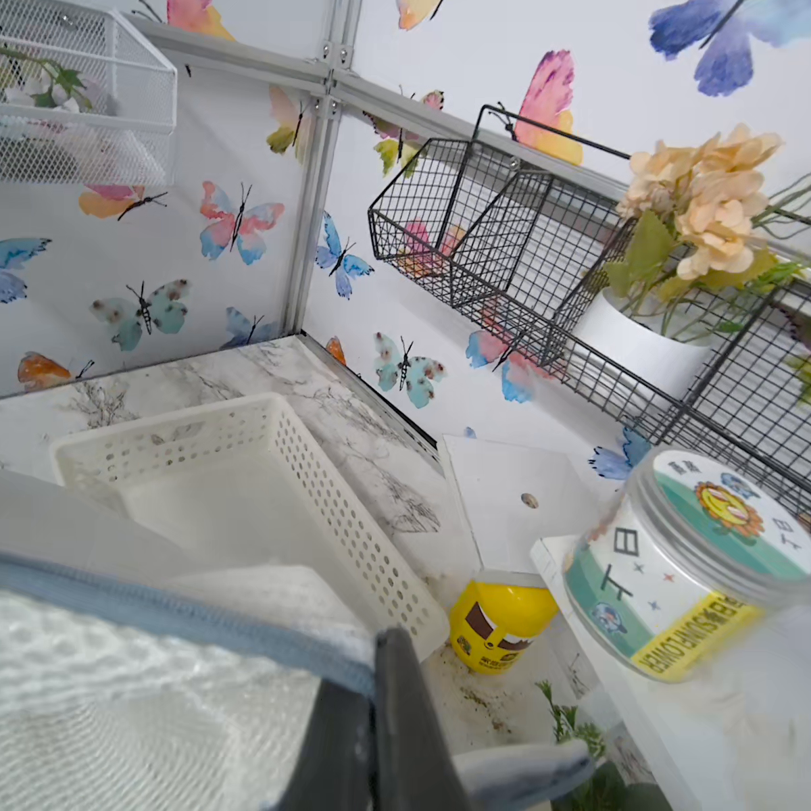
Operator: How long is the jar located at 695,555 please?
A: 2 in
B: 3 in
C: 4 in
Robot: C
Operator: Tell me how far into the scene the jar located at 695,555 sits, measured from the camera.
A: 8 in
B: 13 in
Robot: A
